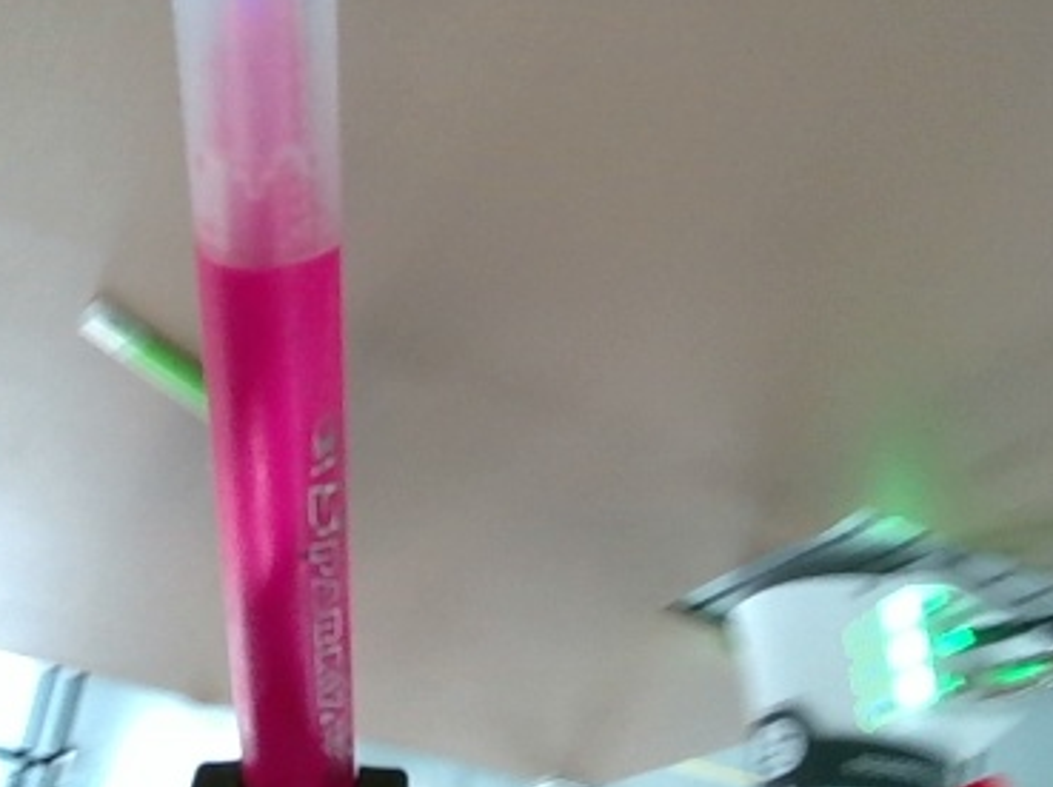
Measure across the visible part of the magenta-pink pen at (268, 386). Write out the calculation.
Physical size ≈ 1.4 cm
Edge pixels: (209, 392), (342, 380)
Size in the image = sqrt((342 - 209)^2 + (392 - 380)^2) = 134 px
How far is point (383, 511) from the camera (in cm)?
75.2
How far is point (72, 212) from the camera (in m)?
0.528
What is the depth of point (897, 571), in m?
0.713
